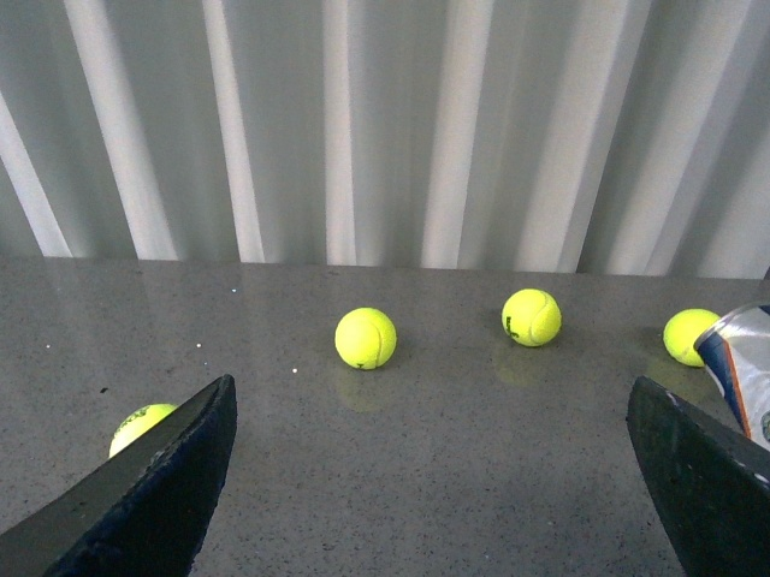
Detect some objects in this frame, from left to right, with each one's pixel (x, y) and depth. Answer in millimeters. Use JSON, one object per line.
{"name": "yellow tennis ball", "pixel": [144, 418], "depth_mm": 379}
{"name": "yellow tennis ball", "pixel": [365, 338], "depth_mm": 503}
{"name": "yellow tennis ball", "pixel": [532, 317], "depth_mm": 554}
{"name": "yellow tennis ball", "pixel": [680, 334], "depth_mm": 546}

